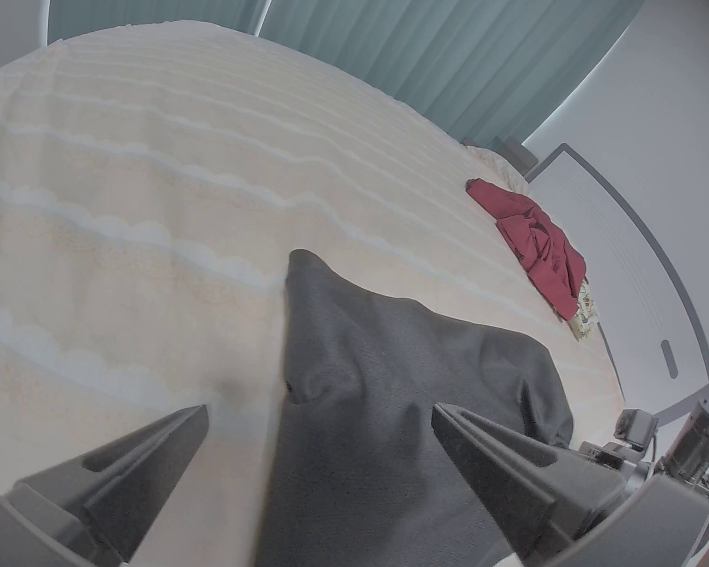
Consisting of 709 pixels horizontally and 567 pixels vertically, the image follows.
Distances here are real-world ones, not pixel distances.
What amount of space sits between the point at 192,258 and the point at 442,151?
0.776 meters

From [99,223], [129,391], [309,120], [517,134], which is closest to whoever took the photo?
[129,391]

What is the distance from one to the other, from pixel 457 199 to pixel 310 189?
34.3cm

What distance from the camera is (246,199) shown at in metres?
0.159

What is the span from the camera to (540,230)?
491 mm

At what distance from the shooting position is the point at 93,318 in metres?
0.070

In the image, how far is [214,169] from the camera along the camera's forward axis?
15.9 centimetres

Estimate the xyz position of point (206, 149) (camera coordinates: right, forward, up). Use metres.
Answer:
(-0.121, 0.166, 0.115)

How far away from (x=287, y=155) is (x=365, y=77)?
1381 mm

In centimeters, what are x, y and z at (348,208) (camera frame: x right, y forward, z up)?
(-0.5, 22.0, 6.9)

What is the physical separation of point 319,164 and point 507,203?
47.4 cm

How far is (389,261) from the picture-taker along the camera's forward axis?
20.8cm

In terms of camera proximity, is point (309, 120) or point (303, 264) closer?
point (303, 264)

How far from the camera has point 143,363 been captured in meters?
0.076

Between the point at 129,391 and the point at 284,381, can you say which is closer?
the point at 129,391

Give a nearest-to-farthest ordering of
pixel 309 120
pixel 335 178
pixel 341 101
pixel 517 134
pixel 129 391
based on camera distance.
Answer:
1. pixel 129 391
2. pixel 335 178
3. pixel 309 120
4. pixel 341 101
5. pixel 517 134

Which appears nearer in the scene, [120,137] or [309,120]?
[120,137]

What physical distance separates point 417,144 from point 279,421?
0.640m

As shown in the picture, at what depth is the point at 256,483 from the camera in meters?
0.076

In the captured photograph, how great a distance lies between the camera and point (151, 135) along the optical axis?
5.59 inches

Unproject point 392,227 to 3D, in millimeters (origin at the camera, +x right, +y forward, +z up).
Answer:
(39, 244, 56)

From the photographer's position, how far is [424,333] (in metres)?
0.152

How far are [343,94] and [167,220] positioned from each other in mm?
616
